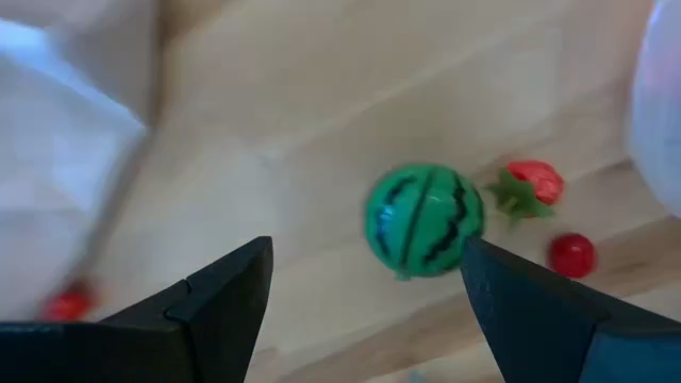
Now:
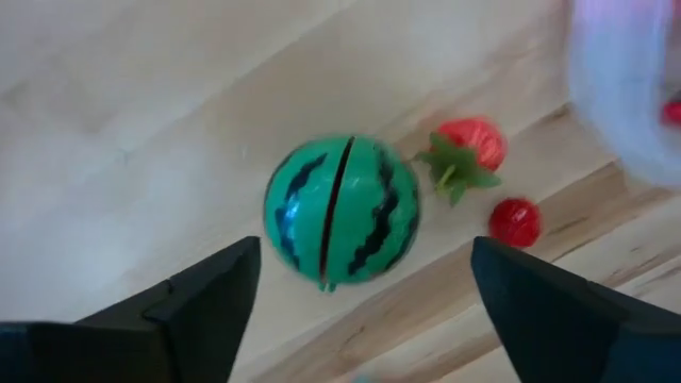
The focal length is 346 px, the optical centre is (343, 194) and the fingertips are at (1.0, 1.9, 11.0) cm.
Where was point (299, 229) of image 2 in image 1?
[390, 225]
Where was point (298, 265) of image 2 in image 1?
[387, 252]
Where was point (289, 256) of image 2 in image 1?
[380, 245]
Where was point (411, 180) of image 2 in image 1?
[477, 202]
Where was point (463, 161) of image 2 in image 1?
[523, 194]
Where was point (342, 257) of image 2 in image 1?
[419, 251]
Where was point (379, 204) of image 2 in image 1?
[452, 215]
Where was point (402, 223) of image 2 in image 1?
[467, 233]
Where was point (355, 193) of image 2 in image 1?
[435, 205]
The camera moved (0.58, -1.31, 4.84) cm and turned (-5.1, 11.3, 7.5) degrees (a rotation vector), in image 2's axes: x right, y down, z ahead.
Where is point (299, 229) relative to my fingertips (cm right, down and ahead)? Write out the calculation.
In image 1: (390, 225)
Lens distortion: small
Without the rotation = (390, 225) rotated by (5.1, -11.3, -7.5) degrees = (323, 192)
Disparity in y = 192 - 229 = -37 px
Pixels from centre = 192 - 194 = -2 px
Depth = (focal length * move down - pixels from centre * move ahead) / disparity = (346 * (-1.31) - (-2) * 4.84) / (-37) = (-453.26 - (-9.68)) / (-37) = -443.58 / (-37) = 12.0 cm
Right of the camera = (x - centre x) * depth / focal length = (299 - 343) * 12.0 / 346 = -1.5 cm
Down from the camera = (y - centre y) * depth / focal length = (229 - 194) * 12.0 / 346 = 1.2 cm
Offset = (right, down, depth) - fingertips = (-1.5, 1.2, 12.0) - (1.0, 1.9, 11.0) = (-2.5, -0.7, 1.0) cm
If I closed now, would that point be between the fingertips? maybe
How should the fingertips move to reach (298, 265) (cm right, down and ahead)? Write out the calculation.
In image 1: (387, 252)
Lens distortion: small
Without the rotation = (387, 252) rotated by (5.1, -11.3, -7.5) degrees = (324, 219)
Disparity in y = 219 - 265 = -46 px
Pixels from centre = 219 - 194 = 25 px
Depth = (focal length * move down - pixels from centre * move ahead) / disparity = (346 * (-1.31) - 25 * 4.84) / (-46) = (-453.26 - 121) / (-46) = -574.26 / (-46) = 12.5 cm
Right of the camera = (x - centre x) * depth / focal length = (298 - 343) * 12.5 / 346 = -1.6 cm
Down from the camera = (y - centre y) * depth / focal length = (265 - 194) * 12.5 / 346 = 2.6 cm
Offset = (right, down, depth) - fingertips = (-1.6, 2.6, 12.5) - (1.0, 1.9, 11.0) = (-2.6, 0.7, 1.5) cm
If I closed now, would that point be between the fingertips? maybe
